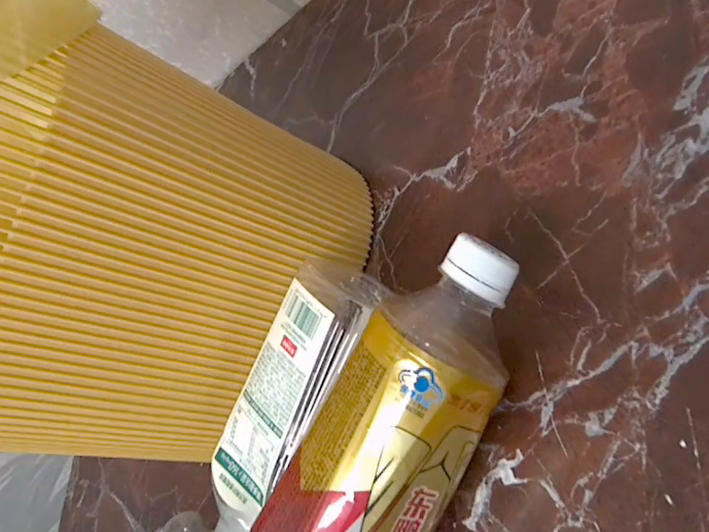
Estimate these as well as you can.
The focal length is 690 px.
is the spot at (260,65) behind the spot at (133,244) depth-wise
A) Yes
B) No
A) Yes
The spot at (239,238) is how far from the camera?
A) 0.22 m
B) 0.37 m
B) 0.37 m
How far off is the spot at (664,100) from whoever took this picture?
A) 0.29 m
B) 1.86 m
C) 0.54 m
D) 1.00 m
A) 0.29 m
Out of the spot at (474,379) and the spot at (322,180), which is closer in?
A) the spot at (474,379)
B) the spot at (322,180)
A) the spot at (474,379)
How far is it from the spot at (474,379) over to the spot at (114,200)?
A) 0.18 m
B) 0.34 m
A) 0.18 m
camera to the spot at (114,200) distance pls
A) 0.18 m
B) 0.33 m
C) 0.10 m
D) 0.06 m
B) 0.33 m
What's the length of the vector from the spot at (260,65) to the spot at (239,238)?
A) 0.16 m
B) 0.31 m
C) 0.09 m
B) 0.31 m
